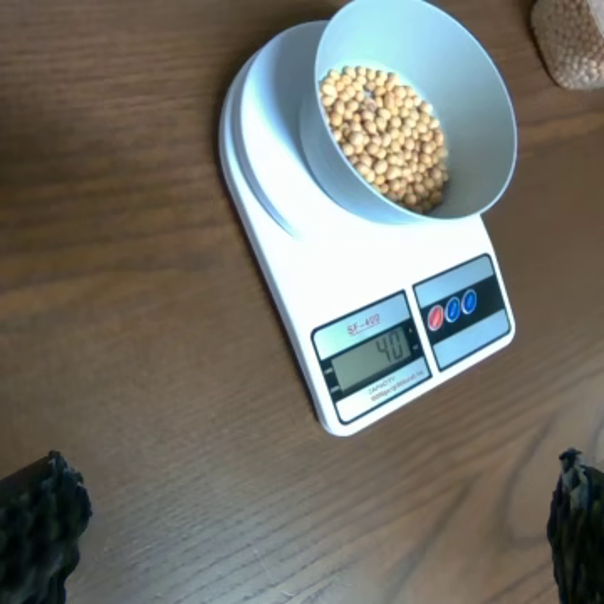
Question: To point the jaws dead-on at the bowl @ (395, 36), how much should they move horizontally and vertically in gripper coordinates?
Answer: To line the gripper up with the bowl @ (395, 36) in its own frame, it should move 4.0 cm right and 7.2 cm up.

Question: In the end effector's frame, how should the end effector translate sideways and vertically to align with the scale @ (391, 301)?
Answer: Move the gripper 4.0 cm right and 6.7 cm down.

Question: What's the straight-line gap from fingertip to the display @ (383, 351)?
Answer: Around 22.0 cm, I'd say.

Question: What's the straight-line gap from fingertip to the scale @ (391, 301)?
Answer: Around 22.8 cm, I'd say.

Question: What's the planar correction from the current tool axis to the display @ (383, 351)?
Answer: Go 3.5 cm right and 9.1 cm down.

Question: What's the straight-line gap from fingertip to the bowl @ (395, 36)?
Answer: Around 27.4 cm, I'd say.

